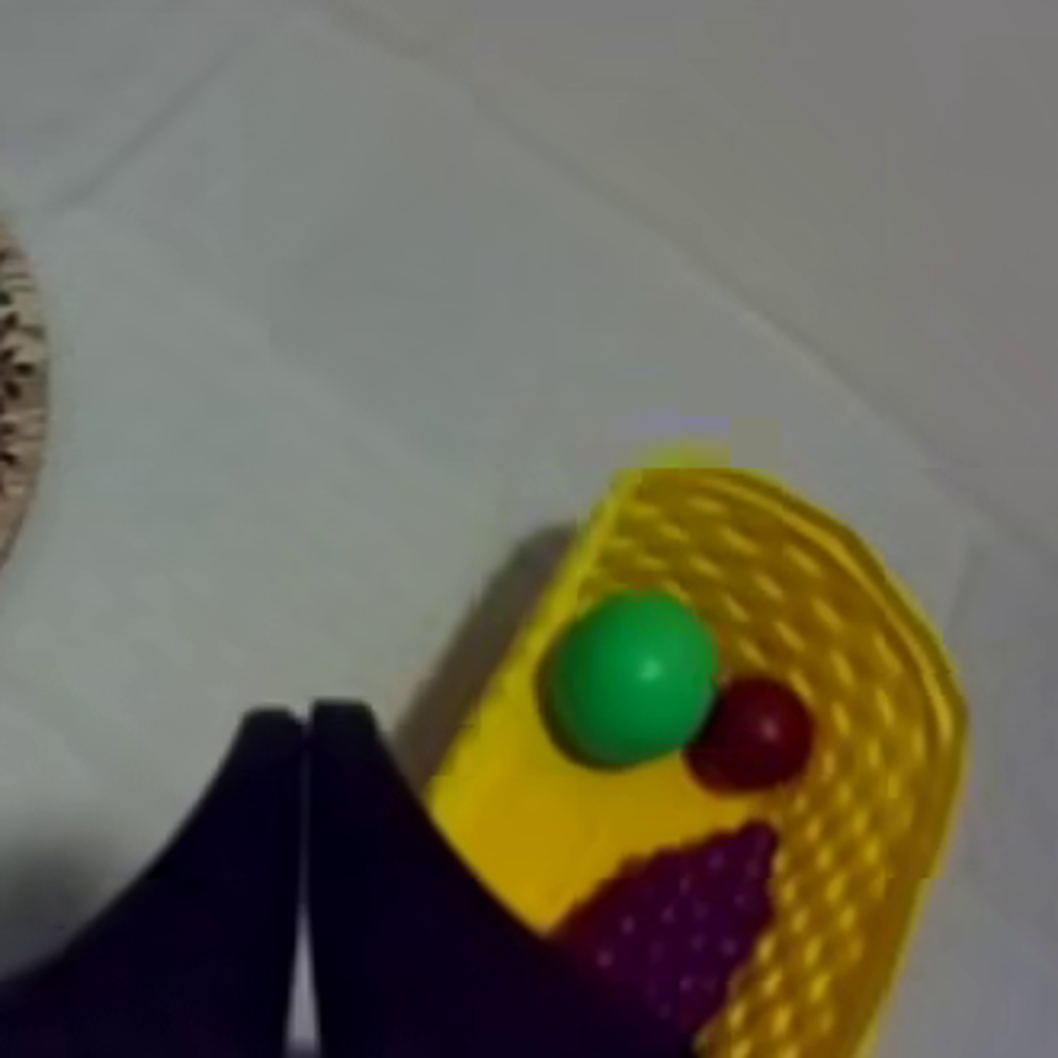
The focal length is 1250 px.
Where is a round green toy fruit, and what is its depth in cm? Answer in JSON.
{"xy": [629, 678], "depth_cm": 43.0}
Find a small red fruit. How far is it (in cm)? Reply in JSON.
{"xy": [755, 729], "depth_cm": 45.3}
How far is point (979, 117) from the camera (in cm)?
49.0
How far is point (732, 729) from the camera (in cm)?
45.6
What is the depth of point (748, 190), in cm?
56.7
